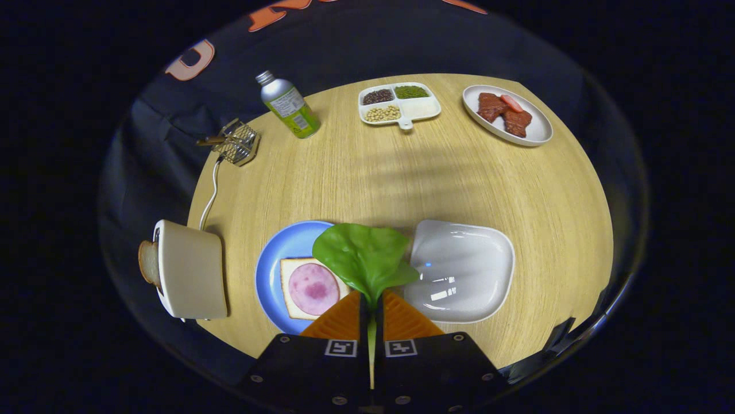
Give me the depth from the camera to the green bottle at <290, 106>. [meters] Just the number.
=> 0.259
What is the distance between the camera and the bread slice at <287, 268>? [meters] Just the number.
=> 0.244
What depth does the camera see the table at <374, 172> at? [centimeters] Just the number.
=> 28.9
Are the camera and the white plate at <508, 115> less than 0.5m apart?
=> yes
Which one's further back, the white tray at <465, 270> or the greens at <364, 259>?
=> white tray
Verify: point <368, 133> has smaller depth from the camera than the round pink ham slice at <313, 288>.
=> no
